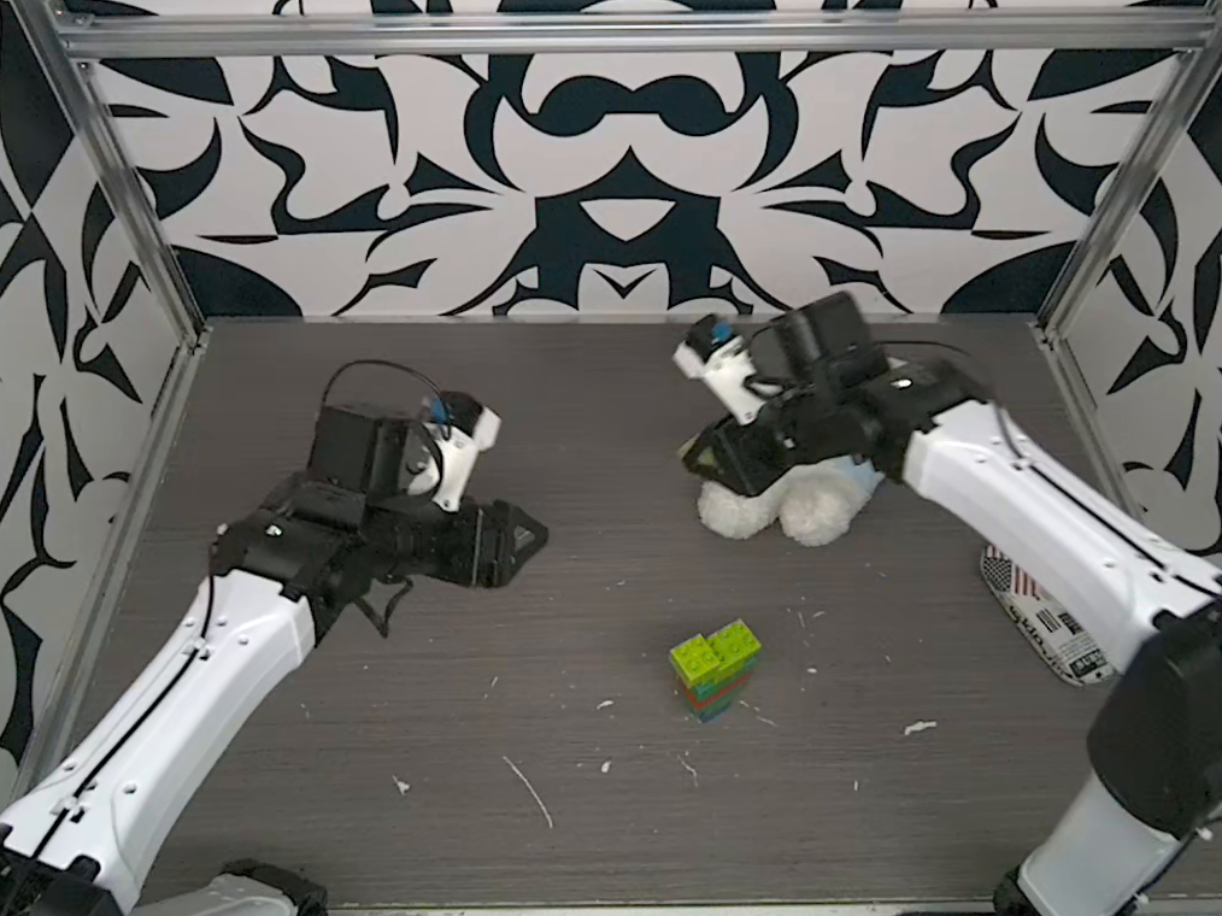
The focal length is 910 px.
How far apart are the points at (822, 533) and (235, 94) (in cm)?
79.2
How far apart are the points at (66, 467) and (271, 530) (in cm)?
57.0
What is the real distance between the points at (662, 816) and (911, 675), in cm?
29.2
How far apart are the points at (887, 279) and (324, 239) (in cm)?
74.7
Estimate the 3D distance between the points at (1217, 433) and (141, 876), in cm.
104.6
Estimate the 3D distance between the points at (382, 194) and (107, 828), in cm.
83.9
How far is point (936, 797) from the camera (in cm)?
85.0
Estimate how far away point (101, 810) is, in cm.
42.6
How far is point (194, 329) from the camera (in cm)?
124.6
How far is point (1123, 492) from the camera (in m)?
1.126
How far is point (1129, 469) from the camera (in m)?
1.135
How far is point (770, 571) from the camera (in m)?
1.003
